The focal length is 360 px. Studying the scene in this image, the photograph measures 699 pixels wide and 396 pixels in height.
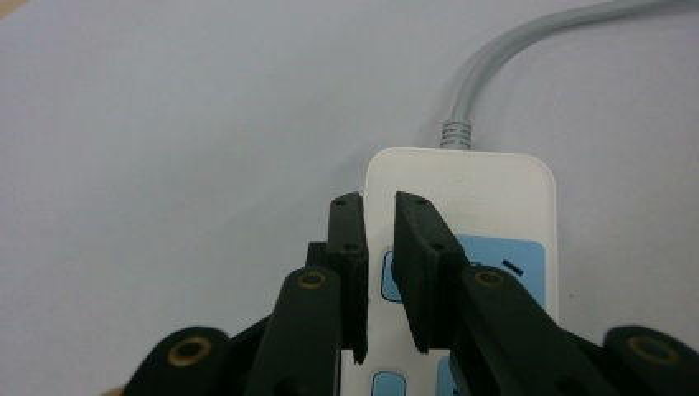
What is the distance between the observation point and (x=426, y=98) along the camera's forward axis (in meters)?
0.18

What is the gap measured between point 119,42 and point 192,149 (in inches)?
3.60

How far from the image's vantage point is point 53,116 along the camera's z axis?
0.676 ft

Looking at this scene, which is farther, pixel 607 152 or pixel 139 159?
pixel 139 159

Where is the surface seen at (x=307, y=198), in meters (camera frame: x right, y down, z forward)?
(-0.020, 0.000, 0.173)

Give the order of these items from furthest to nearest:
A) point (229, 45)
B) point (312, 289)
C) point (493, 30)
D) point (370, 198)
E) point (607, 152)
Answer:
point (229, 45)
point (493, 30)
point (607, 152)
point (370, 198)
point (312, 289)

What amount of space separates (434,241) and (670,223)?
0.14 meters

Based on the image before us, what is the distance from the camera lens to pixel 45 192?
19.4 cm

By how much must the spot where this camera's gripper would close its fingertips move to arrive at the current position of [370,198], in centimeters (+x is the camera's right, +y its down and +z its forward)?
(-0.2, -0.7, 2.5)

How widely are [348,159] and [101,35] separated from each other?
0.578ft

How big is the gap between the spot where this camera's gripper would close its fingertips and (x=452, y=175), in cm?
4.1

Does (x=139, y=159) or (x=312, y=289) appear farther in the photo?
(x=139, y=159)

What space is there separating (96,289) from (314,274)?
0.16 metres

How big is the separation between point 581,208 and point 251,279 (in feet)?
0.50

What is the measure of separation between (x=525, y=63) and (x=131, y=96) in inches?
8.37

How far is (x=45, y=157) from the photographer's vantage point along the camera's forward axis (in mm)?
199

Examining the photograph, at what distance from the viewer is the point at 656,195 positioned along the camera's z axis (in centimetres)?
15.3

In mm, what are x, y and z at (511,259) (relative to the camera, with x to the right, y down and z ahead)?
(57, 22, 126)

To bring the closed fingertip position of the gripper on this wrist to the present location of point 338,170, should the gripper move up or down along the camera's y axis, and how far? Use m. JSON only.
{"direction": "up", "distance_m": 0.021}

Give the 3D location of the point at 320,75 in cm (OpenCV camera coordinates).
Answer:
(-1.5, -6.5, 18.9)

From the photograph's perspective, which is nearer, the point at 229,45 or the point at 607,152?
the point at 607,152

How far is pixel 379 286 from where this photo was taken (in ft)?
0.42

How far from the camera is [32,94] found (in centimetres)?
21.2

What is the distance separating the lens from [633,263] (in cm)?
14.8

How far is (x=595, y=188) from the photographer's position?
0.16 metres

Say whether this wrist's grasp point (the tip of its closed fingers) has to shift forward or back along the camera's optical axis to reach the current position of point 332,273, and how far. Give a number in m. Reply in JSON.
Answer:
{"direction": "back", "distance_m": 0.040}

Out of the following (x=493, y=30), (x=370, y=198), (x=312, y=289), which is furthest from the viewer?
(x=493, y=30)
